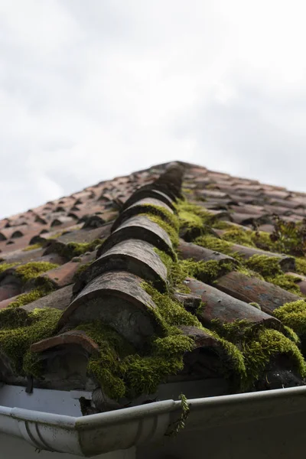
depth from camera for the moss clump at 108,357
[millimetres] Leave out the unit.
1168
